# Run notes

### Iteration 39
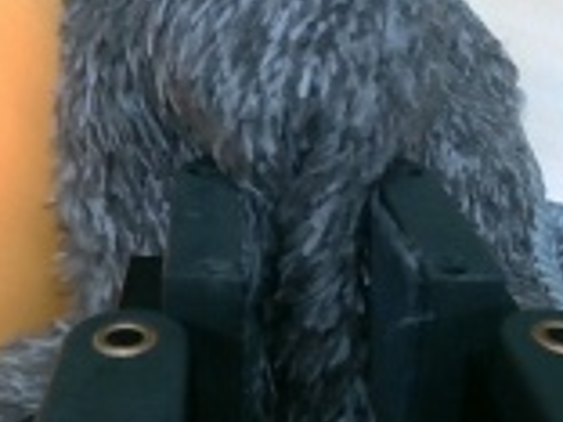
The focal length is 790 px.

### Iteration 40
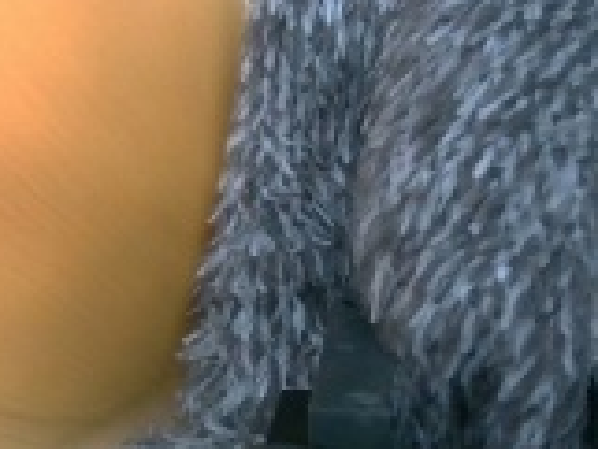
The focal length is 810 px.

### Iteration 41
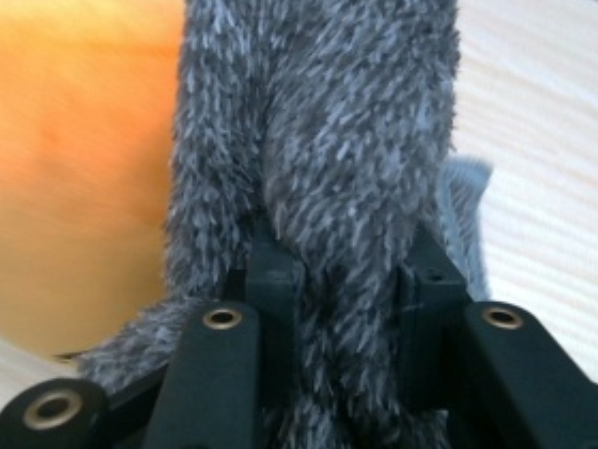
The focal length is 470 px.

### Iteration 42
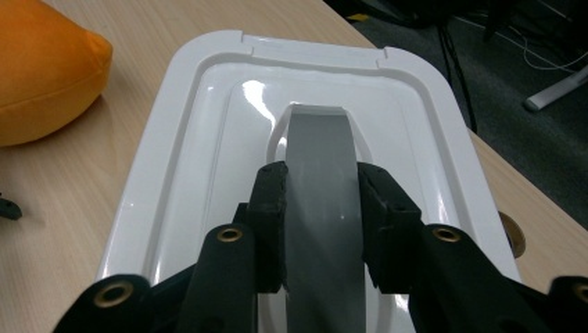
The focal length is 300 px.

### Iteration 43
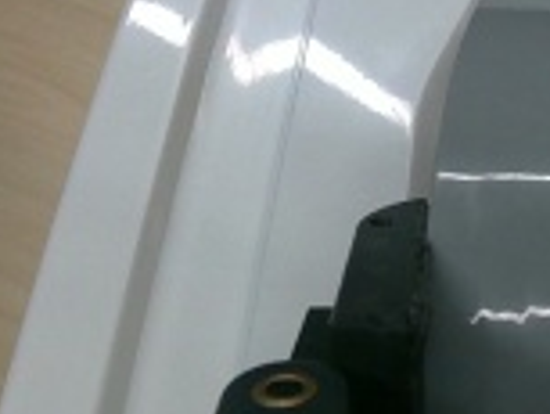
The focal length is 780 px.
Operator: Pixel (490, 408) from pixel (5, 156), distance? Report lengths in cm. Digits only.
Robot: 26.7
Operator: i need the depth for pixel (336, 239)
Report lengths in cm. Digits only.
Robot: 13.2
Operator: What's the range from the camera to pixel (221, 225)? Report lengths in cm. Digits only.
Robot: 13.9
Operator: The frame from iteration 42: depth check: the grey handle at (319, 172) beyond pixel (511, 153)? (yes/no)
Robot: no
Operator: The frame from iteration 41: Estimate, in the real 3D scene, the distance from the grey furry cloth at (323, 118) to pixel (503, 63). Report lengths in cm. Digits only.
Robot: 30.1
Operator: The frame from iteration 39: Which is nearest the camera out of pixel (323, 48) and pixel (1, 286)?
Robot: pixel (323, 48)
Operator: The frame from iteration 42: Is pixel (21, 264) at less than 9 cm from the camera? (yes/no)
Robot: no
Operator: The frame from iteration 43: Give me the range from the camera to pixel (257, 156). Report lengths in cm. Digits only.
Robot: 14.7
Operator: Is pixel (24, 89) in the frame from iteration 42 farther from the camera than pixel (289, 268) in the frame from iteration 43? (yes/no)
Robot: yes
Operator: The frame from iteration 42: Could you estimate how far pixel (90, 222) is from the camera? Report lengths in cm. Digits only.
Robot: 25.0
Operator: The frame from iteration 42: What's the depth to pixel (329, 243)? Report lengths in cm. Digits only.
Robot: 8.9
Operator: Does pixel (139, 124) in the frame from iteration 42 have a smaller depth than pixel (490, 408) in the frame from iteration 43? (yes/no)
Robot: no
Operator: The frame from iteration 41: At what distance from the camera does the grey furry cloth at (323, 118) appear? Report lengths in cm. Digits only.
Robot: 7.5
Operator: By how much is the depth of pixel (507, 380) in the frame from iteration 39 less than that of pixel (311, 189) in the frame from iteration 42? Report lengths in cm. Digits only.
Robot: 2.5
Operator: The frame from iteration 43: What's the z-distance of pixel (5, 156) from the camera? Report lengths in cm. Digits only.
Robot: 31.5
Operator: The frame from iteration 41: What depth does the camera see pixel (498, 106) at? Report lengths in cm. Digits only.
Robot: 30.6
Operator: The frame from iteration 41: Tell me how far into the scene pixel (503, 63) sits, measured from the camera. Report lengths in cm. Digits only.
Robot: 32.4
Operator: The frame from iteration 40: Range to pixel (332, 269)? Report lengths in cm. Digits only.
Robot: 8.8
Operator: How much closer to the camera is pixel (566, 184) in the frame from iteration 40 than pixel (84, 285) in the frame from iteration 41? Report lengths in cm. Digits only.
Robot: 3.3
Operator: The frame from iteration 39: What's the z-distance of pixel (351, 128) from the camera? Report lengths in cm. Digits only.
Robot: 9.1
